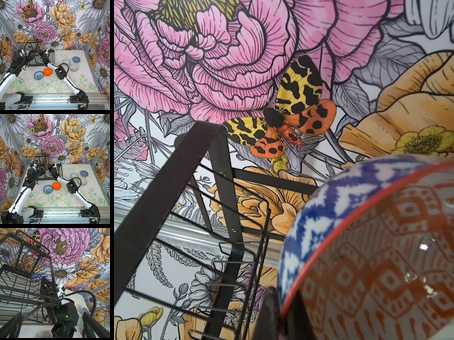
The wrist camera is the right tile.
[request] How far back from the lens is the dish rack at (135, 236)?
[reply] About 9.5 cm from the camera.
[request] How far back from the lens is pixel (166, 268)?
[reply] About 51.6 cm from the camera.
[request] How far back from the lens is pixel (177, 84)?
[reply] About 26.0 cm from the camera.
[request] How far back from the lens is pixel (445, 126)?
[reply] About 22.5 cm from the camera.
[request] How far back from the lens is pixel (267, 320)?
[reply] About 7.2 cm from the camera.
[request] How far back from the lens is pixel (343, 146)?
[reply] About 27.1 cm from the camera.
